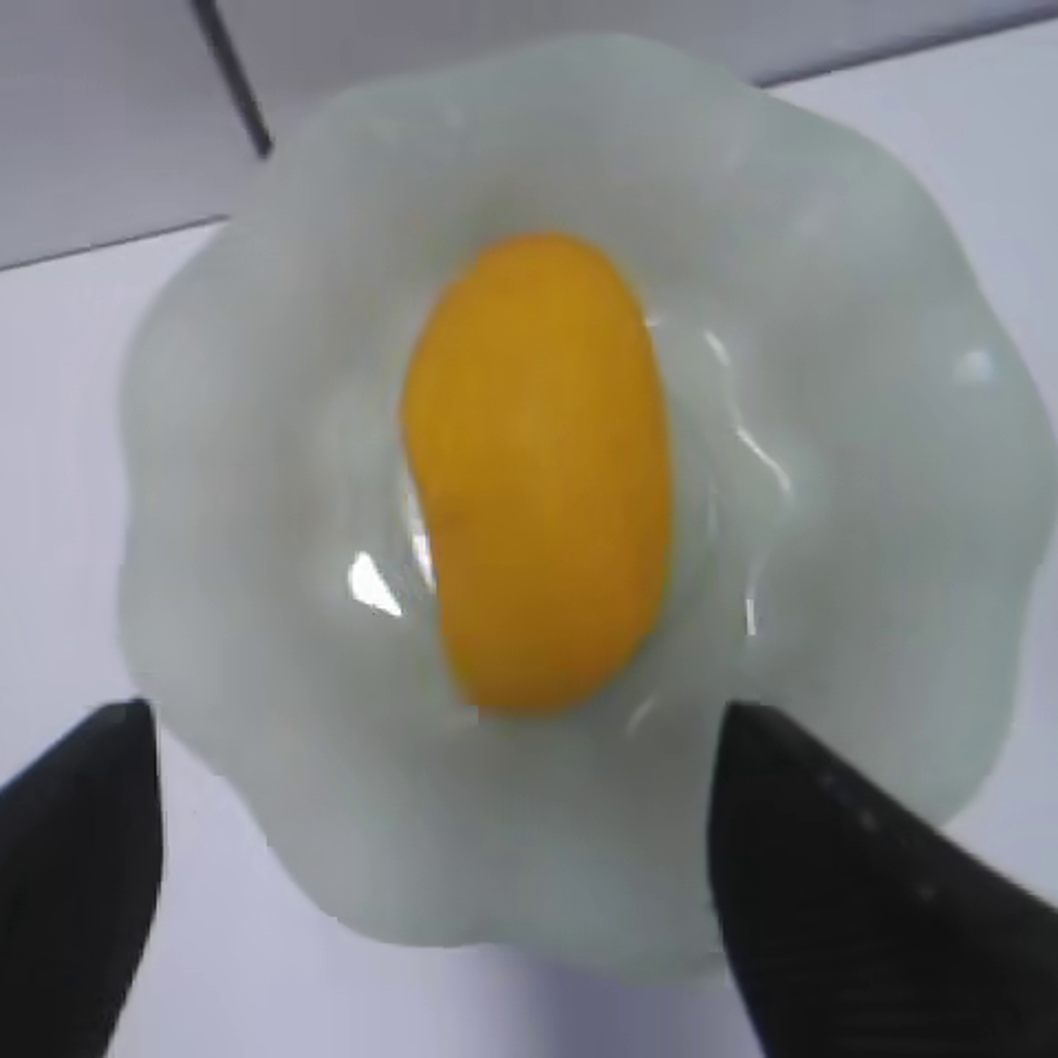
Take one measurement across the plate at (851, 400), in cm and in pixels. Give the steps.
Physical size ≈ 20.9 cm
Opposite edges: (193, 746), (963, 252)
Size in the image = sqrt((963 - 193)^2 + (746 - 252)^2) = 915 px
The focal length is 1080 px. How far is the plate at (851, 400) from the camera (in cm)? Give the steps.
Distance = focal length * physical size / size in the image = 1080 * 20.9 / 915 = 24.7 cm
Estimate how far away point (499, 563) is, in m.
0.249
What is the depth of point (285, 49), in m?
0.249
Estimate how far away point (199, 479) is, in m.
0.259
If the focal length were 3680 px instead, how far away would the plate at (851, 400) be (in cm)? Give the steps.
Distance = focal length * physical size / size in the image = 3680 * 20.9 / 915 = 84.1 cm
